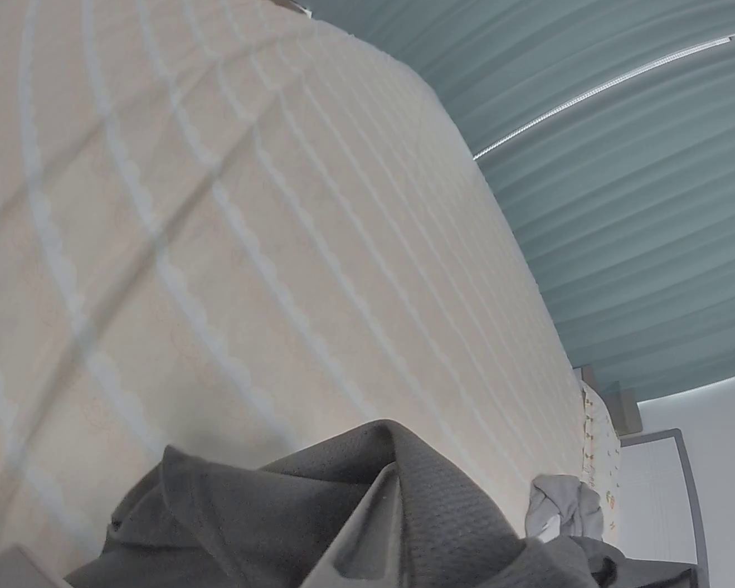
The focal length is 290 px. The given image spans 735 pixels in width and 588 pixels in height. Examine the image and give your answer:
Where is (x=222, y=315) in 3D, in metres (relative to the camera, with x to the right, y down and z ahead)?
(-0.115, 0.015, 0.219)

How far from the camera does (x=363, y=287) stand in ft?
1.115

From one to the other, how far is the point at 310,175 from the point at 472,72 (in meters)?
1.336

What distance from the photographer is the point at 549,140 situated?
3.514ft

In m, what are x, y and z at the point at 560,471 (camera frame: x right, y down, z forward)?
(0.514, 0.486, 0.583)

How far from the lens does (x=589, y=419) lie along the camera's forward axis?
92.2 centimetres

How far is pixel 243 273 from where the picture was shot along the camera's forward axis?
246 millimetres

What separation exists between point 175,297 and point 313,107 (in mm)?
351

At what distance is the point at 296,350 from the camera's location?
0.252 meters

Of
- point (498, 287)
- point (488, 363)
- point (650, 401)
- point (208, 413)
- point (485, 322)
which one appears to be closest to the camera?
point (208, 413)

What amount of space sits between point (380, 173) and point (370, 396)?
1.161 ft

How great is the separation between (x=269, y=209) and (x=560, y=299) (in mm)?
1507

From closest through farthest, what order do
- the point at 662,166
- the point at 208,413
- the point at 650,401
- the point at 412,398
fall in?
the point at 208,413 → the point at 412,398 → the point at 662,166 → the point at 650,401

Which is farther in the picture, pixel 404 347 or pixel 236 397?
pixel 404 347

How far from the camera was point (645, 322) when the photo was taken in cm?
106.4

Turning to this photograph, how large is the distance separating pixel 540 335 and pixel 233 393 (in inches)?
36.34

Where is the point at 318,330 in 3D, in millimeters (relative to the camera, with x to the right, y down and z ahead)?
(-47, 35, 276)

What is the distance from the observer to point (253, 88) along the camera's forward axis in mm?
325

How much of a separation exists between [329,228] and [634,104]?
145.1 centimetres

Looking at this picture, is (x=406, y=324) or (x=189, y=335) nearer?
(x=189, y=335)

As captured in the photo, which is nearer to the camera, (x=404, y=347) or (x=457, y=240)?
(x=404, y=347)

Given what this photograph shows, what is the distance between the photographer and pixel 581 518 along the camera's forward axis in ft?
1.209

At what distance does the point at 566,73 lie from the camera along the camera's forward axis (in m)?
0.908
